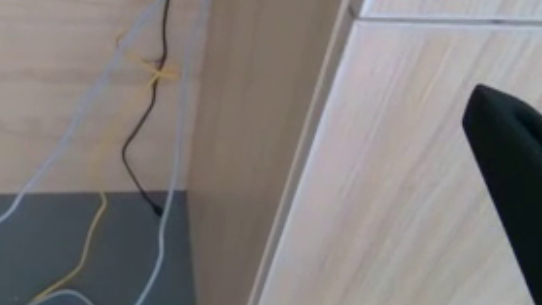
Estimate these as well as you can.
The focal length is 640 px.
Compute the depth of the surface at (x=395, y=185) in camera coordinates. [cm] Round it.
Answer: Around 54 centimetres
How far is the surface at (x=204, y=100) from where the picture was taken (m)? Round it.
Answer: Around 1.00 metres
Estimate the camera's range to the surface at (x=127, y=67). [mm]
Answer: Around 1030 millimetres
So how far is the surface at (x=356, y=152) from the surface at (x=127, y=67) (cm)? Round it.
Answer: Around 62 centimetres
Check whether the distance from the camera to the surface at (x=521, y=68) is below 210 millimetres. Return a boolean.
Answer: False
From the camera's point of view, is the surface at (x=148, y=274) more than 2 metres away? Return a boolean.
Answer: False
